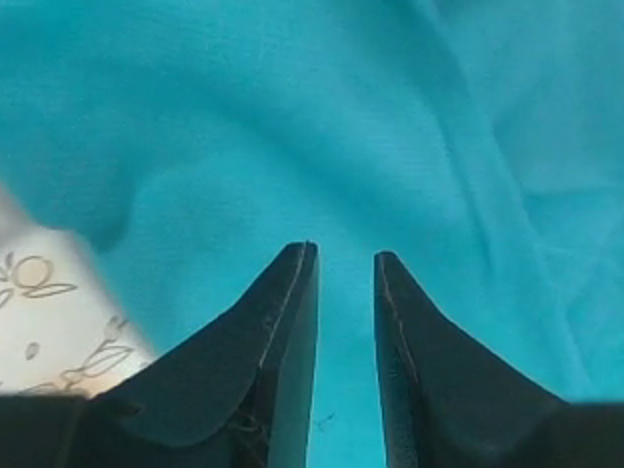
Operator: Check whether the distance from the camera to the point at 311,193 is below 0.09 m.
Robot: no
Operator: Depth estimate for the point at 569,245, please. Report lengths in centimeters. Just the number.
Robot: 28.1
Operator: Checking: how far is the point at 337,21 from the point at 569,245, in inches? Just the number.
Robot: 5.6
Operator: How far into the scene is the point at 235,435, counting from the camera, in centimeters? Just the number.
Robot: 6.4
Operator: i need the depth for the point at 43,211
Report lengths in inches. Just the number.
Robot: 6.4
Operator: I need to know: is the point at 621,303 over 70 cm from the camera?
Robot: no
